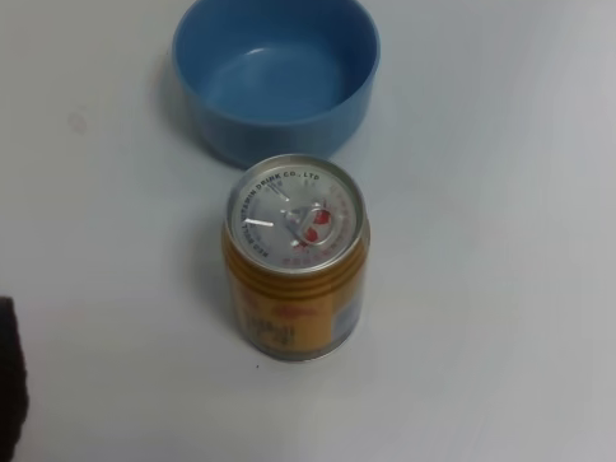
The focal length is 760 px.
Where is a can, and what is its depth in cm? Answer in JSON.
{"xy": [297, 276], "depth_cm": 30.9}
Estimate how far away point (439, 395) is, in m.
0.369
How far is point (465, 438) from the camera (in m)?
0.357
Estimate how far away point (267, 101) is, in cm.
47.0
